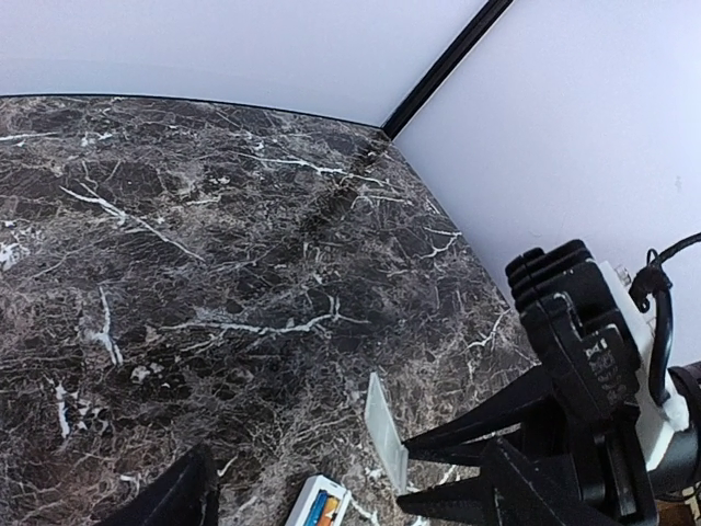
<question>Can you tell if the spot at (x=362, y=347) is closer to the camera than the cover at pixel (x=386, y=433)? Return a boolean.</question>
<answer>false</answer>
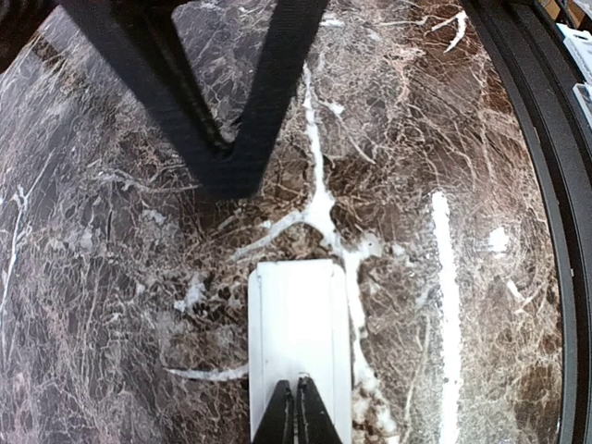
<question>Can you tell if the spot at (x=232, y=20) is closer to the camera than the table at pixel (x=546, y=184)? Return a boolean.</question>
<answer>false</answer>
